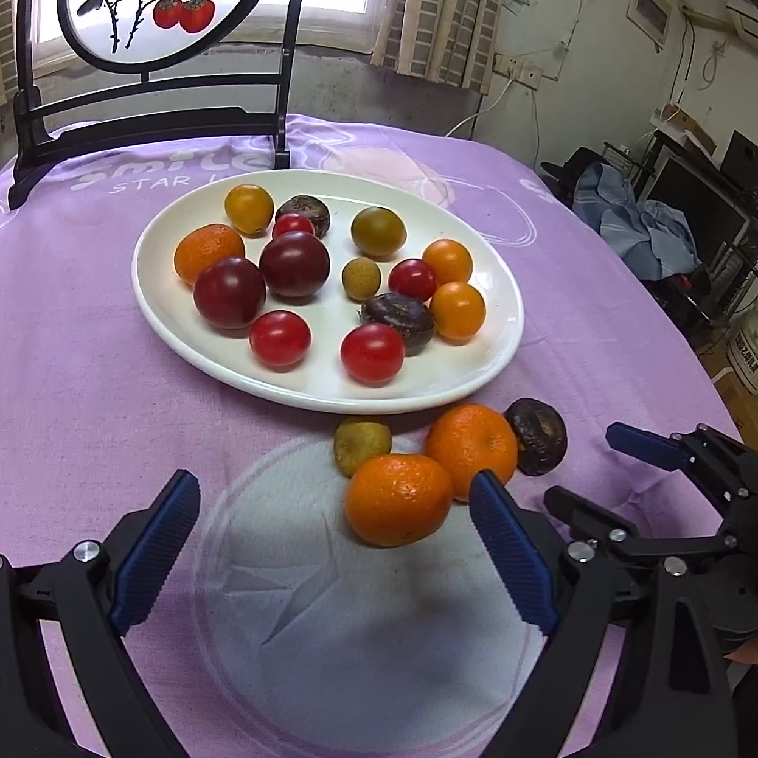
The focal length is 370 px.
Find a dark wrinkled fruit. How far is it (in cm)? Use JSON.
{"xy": [536, 424], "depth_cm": 17.9}
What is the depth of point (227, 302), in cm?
18.3
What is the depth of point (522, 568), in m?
0.074
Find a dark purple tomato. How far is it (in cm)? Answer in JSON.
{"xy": [229, 289], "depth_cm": 18.1}
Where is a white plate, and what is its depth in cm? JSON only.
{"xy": [232, 358], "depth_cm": 19.1}
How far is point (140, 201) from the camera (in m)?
0.295
